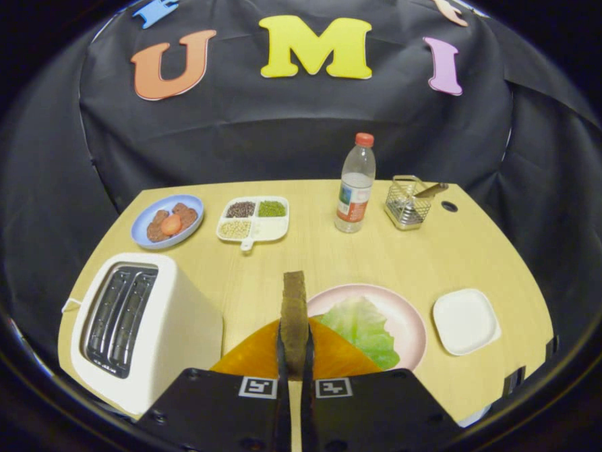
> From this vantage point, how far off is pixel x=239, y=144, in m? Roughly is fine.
0.67
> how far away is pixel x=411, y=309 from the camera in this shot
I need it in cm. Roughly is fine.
28
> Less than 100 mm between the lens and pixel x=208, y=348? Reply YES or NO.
NO
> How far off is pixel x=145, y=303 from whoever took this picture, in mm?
153
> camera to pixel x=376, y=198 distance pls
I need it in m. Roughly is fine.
0.60
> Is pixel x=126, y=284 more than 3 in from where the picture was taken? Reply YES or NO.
YES
